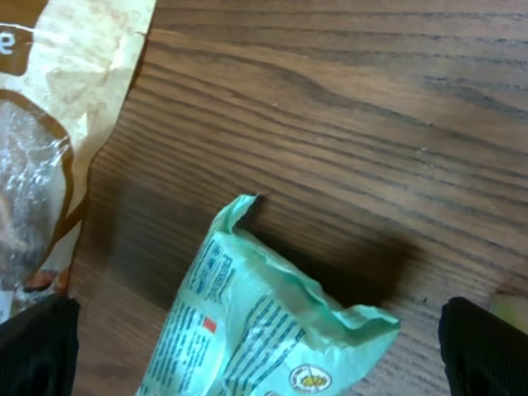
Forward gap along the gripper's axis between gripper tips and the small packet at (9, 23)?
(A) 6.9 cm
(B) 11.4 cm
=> B
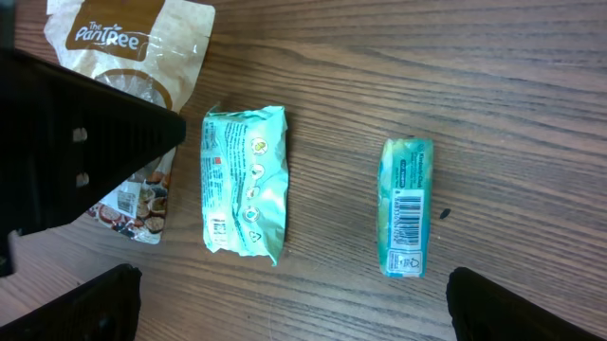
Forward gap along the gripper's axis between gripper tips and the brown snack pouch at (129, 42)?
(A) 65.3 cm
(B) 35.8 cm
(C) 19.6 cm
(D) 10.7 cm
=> C
